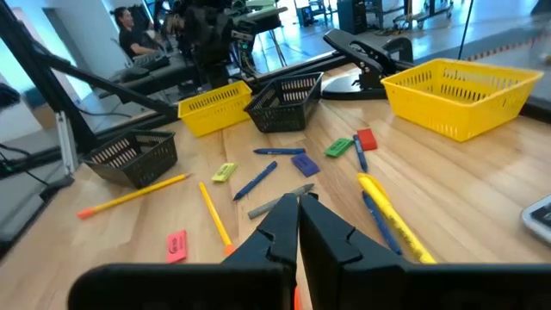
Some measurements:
Camera's view: is rightward or leftward the way to push the pink eraser at (176, 245) so it ends up touching the orange-tipped yellow pencil at (90, 211)?
leftward
Between the pink eraser at (176, 245) and the orange-tipped yellow pencil at (90, 211), which has the larger pixel column number, counting from the image's left edge: the orange-tipped yellow pencil at (90, 211) or the pink eraser at (176, 245)?
the pink eraser
